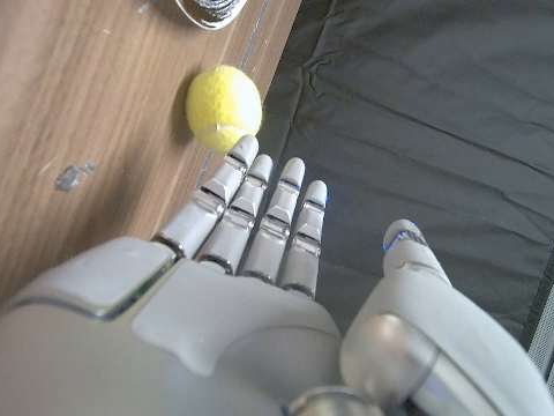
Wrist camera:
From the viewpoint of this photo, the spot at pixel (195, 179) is 12.3 in away.
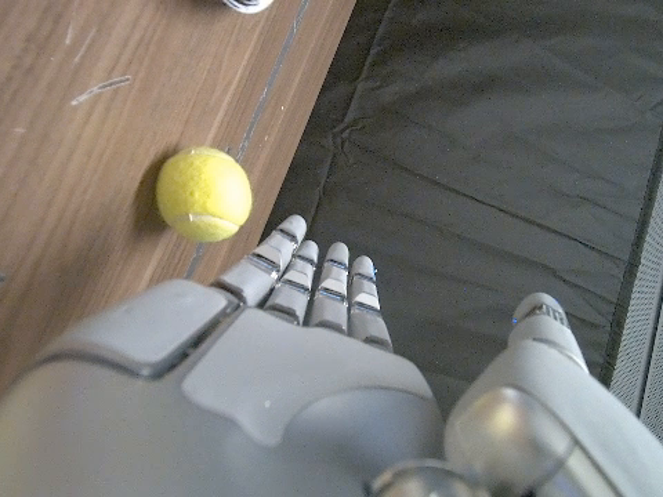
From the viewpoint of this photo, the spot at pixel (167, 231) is 10.7 in away.
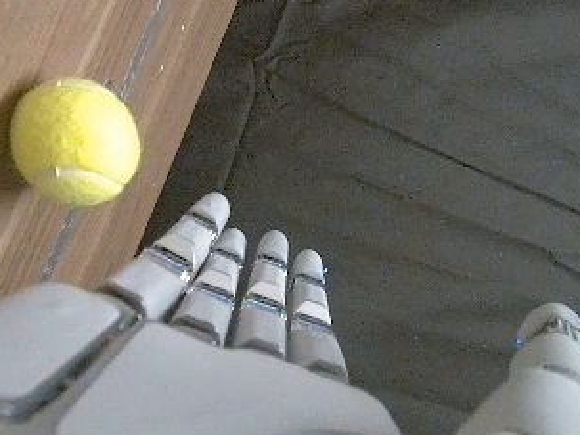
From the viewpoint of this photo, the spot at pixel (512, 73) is 28.4 in away.
